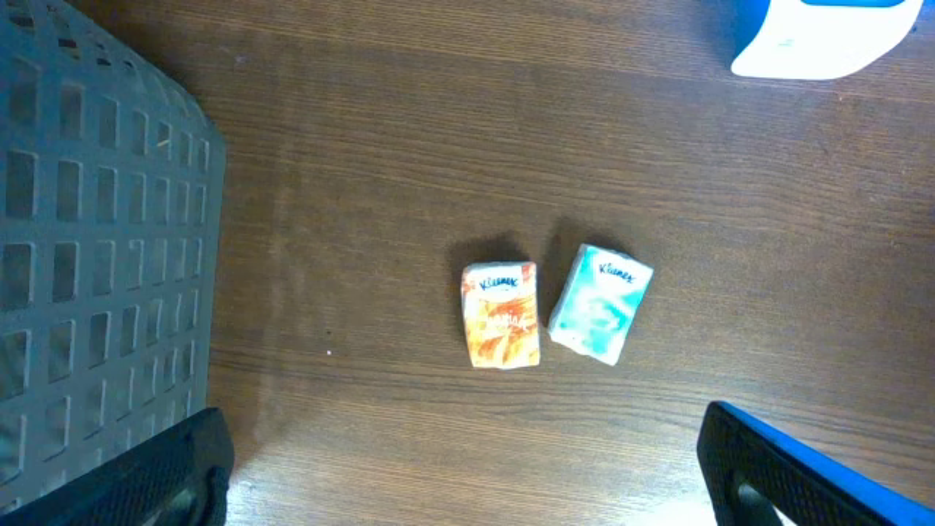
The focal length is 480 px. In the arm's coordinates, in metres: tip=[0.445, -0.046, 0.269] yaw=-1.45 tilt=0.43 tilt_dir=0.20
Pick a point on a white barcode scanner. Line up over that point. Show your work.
White barcode scanner: at (807, 38)
Going straight down, the gripper lands at: (480, 302)
Error right in the picture: about 0.210 m
Error up in the picture: about 0.176 m
Picture right, in the arm's axes = (cos(yaw), sin(yaw)) = (cos(-1.45), sin(-1.45)) = (0.121, -0.993)
Picture up, in the arm's axes = (-sin(yaw), cos(yaw)) = (0.993, 0.121)
Move = error right * picture right + error up * picture up = 0.210 * (0.121, -0.993) + 0.176 * (0.993, 0.121) = (0.200, -0.187) m
Goal = tip + move = (0.445, -0.046) + (0.200, -0.187) = (0.645, -0.233) m
Distance to move = sqrt(0.200^2 + (-0.187)^2) = 0.274 m
Already lined up (within 0.02 m)? 0.274 >= 0.02, so no
